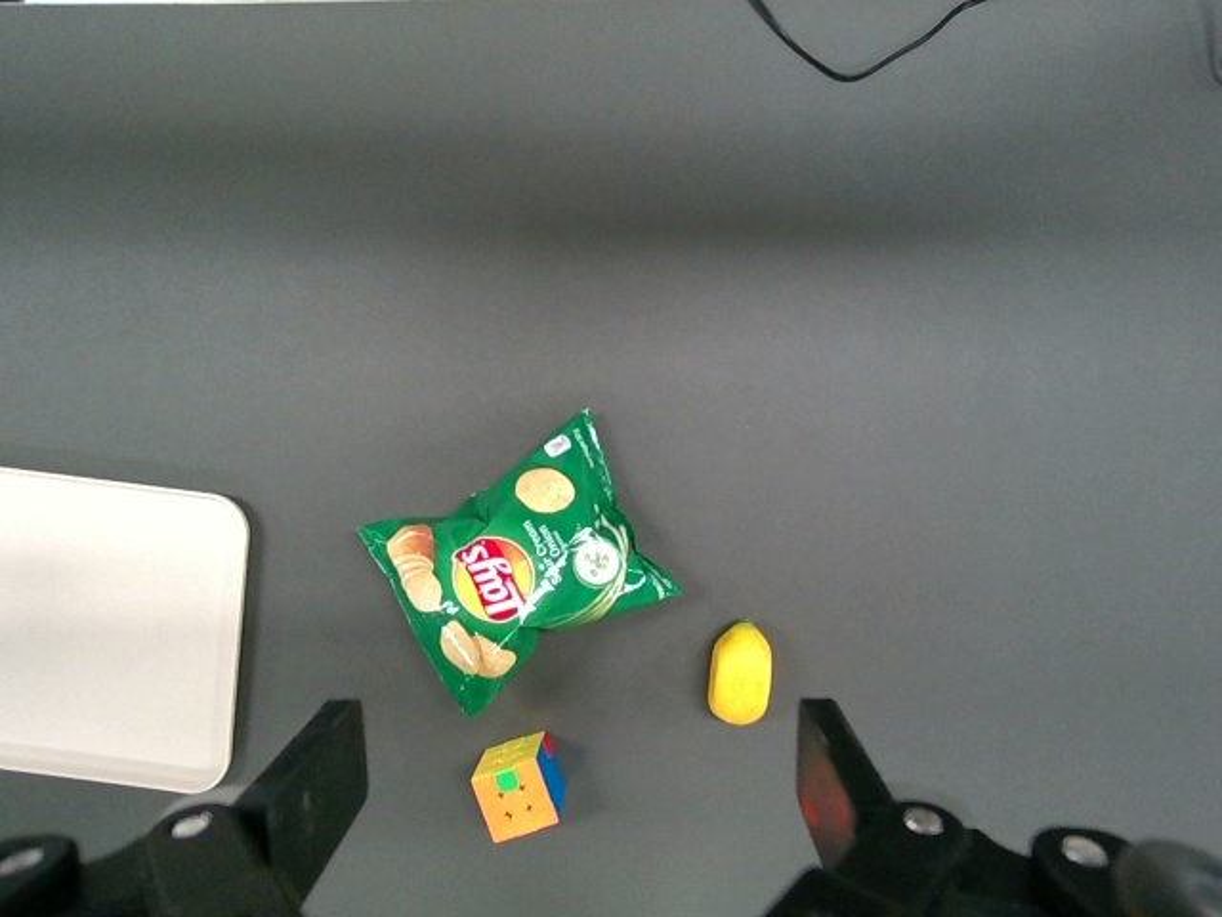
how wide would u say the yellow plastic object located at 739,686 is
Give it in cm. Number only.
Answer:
4.4
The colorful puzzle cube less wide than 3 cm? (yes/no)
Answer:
No
